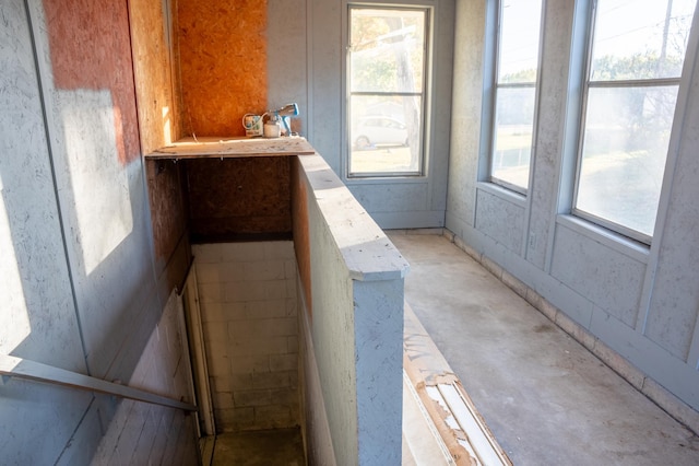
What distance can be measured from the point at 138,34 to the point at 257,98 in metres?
2.17

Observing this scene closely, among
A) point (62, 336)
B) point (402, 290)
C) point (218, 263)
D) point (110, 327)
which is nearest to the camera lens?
point (402, 290)

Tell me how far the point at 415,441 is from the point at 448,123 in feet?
14.2

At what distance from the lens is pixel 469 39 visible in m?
5.20

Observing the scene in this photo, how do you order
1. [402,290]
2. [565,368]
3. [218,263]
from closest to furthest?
[402,290] → [565,368] → [218,263]

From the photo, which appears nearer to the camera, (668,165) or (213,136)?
(668,165)

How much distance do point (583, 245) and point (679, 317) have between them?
0.91 metres

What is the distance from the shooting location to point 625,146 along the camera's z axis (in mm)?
3119

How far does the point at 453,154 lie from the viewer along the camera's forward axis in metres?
5.77

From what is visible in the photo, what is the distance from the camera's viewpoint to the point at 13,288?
1.46 m

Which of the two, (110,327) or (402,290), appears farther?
(110,327)

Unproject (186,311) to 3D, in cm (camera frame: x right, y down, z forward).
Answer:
(-149, 71, 435)

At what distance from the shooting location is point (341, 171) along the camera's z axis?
575 cm

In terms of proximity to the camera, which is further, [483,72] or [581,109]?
[483,72]

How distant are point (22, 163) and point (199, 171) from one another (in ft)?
10.2

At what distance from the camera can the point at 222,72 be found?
5.07m

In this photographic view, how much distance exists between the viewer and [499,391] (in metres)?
2.84

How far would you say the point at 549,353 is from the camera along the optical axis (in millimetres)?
3244

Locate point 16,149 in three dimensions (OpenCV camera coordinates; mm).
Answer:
(-1065, -268, 1526)

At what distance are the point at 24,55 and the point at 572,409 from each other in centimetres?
303

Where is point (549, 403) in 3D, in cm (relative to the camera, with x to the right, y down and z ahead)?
(115, 97, 272)

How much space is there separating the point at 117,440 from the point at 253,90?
155 inches

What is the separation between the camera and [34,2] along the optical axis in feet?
5.55
